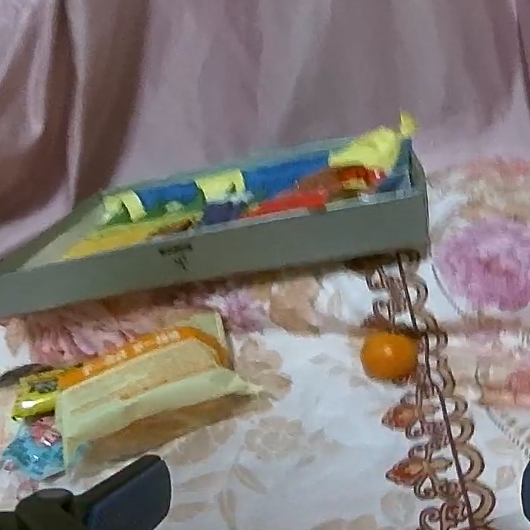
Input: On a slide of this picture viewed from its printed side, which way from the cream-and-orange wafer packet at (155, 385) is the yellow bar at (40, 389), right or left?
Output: Left
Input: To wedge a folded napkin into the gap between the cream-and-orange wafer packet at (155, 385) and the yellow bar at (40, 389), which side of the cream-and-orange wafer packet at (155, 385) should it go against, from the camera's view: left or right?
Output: Left
